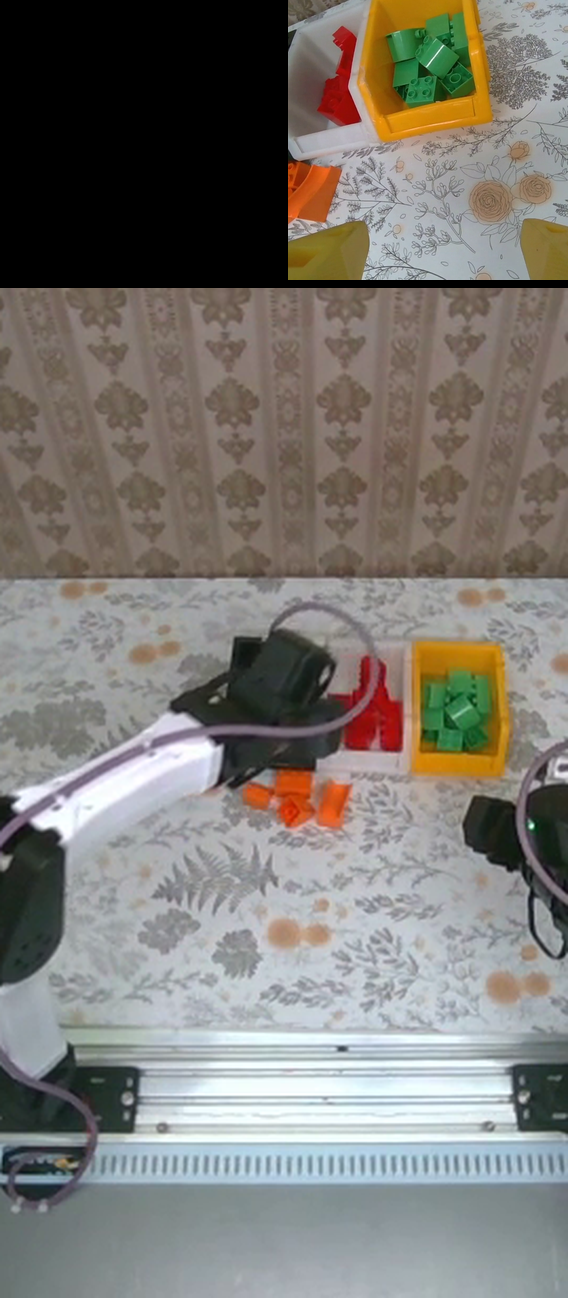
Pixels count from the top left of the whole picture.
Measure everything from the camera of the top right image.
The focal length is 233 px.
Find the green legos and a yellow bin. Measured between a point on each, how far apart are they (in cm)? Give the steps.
Green legos: pixel (431, 68), depth ≈ 25.8 cm
Yellow bin: pixel (428, 116), depth ≈ 22.9 cm
Gap in the image plane ≈ 5.7 cm
Depth gap = 25.8 - 22.9 = 2.9 cm
Total distance = √(gap in the image plane² + depth gap²) = √(5.7² + 2.9²) = 6.4 cm
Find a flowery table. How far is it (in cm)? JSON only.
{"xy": [559, 113], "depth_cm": 22.8}
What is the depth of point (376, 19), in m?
0.270
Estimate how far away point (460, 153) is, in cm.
24.5
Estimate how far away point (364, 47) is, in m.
0.247
